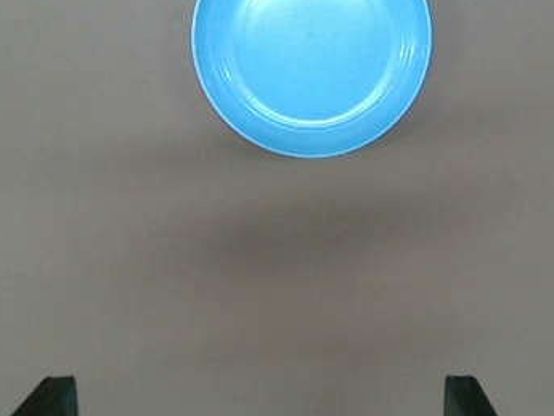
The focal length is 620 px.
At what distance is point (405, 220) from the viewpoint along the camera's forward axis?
1.884ft

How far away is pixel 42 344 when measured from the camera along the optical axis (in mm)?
630

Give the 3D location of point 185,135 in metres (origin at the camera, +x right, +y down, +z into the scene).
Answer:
(-0.081, -0.065, 0.556)

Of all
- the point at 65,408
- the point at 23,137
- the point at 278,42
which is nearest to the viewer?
the point at 65,408

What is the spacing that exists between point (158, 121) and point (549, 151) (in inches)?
13.89

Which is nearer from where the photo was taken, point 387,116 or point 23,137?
point 387,116

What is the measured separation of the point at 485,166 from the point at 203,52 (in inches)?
10.65

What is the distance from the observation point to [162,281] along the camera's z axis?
0.60m

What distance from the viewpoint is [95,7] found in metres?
0.52

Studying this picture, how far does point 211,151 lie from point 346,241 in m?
0.15

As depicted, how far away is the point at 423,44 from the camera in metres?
0.51

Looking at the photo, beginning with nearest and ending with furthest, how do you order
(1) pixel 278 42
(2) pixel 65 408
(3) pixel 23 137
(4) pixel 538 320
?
(2) pixel 65 408 → (1) pixel 278 42 → (3) pixel 23 137 → (4) pixel 538 320

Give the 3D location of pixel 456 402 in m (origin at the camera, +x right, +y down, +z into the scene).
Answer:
(0.040, 0.043, 0.140)

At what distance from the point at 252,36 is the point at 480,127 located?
217mm

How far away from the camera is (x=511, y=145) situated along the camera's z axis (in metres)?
0.55

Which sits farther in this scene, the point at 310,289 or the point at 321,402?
the point at 321,402

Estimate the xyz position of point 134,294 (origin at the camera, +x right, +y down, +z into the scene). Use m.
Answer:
(-0.136, 0.082, 0.609)

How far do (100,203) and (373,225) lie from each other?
9.92 inches

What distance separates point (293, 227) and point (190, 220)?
0.312 feet

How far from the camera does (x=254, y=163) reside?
0.56 m

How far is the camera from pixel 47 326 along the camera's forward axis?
0.62 meters

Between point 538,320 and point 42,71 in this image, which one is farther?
point 538,320

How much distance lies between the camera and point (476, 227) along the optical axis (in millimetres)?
574
